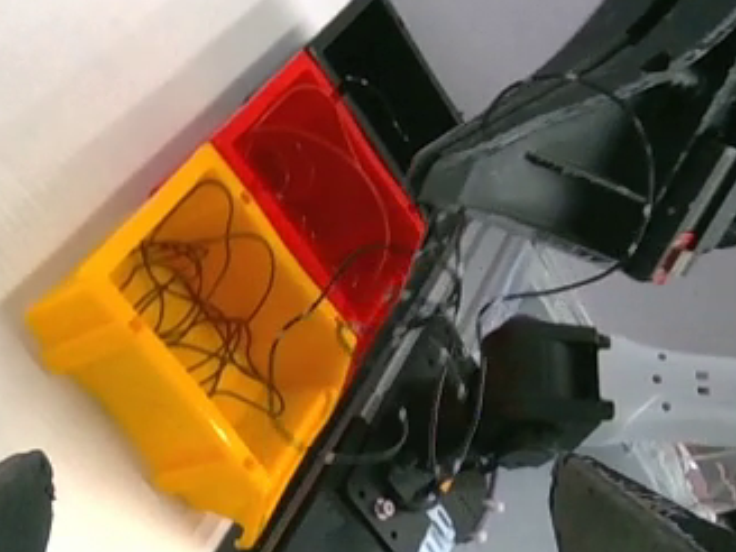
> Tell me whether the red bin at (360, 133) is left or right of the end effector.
Looks like right.
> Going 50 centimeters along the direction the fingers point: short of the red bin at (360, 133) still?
no
